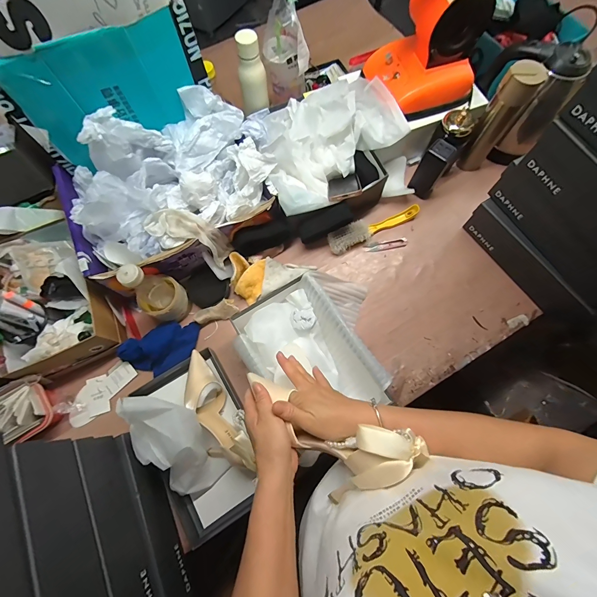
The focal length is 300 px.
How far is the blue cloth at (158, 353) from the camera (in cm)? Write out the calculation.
Edges: (121, 360), (200, 325)
True span across the line of sight ≈ 18.4 cm
Span in pixels = √((200 − 121)² + (360 − 325)²) = 86 px
Depth = focal length × true span / span in pixels = 300 × 18.4 / 86 = 64.2 cm
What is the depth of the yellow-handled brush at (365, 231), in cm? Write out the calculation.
Edges: (329, 248), (418, 204)
True span across the line of sight ≈ 23.8 cm
Span in pixels = √((418 − 329)² + (248 − 204)²) = 99 px
Depth = focal length × true span / span in pixels = 300 × 23.8 / 99 = 72.1 cm
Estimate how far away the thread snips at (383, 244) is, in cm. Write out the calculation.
Edges: (364, 248), (407, 242)
True span across the line of sight ≈ 10.5 cm
Span in pixels = √((407 − 364)² + (248 − 242)²) = 43 px
Depth = focal length × true span / span in pixels = 300 × 10.5 / 43 = 73.3 cm
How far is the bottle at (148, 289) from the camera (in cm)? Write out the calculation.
Edges: (117, 270), (188, 313)
True span across the line of sight ≈ 16.7 cm
Span in pixels = √((188 − 117)² + (313 − 270)²) = 83 px
Depth = focal length × true span / span in pixels = 300 × 16.7 / 83 = 60.4 cm
